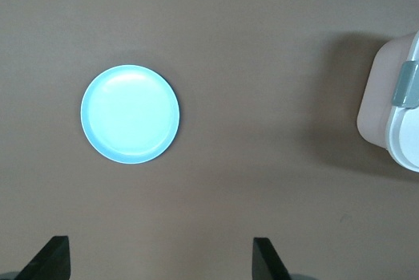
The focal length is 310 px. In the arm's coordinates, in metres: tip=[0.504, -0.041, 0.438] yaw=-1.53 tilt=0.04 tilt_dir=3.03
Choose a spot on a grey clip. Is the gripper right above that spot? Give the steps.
Grey clip: at (411, 84)
Where the gripper would land: (176, 140)
Error right in the picture: about 0.333 m
Error up in the picture: about 0.093 m
Picture right, in the arm's axes = (cos(yaw), sin(yaw)) = (cos(-1.53), sin(-1.53)) = (0.041, -0.999)
Picture up, in the arm's axes = (-sin(yaw), cos(yaw)) = (0.999, 0.041)
Move = error right * picture right + error up * picture up = 0.333 * (0.041, -0.999) + 0.093 * (0.999, 0.041) = (0.107, -0.329) m
Goal = tip + move = (0.504, -0.041) + (0.107, -0.329) = (0.611, -0.370) m
Length of the move = sqrt(0.107^2 + (-0.329)^2) = 0.346 m
Lined up (within 0.02 m)? 0.346 >= 0.02, so no
